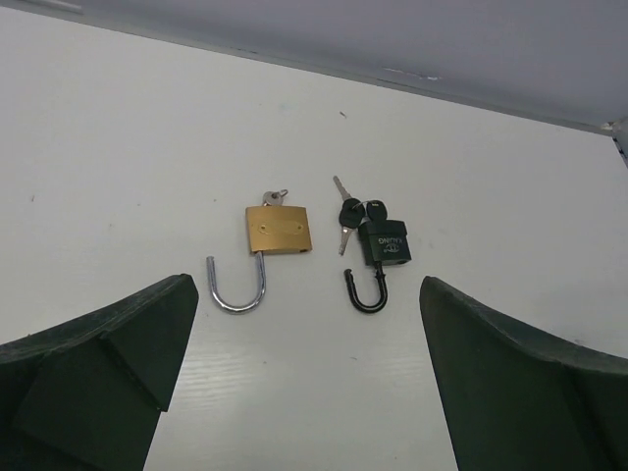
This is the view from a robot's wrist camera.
more distant: the brass padlock located at (279, 229) or the spot at (452, 392)	The brass padlock located at (279, 229).
the black padlock located at (384, 243) ↔ the brass padlock located at (279, 229) distance	11.8 centimeters.
lens-to-black padlock located at (384, 243) distance	42.8 centimeters.
measured distance the small silver key located at (276, 198) to the spot at (602, 276)	49.3 centimeters.
less depth (the spot at (377, 240) vs the spot at (363, 414))	The spot at (363, 414).
the small silver key located at (276, 198) depth	43.6 centimeters.
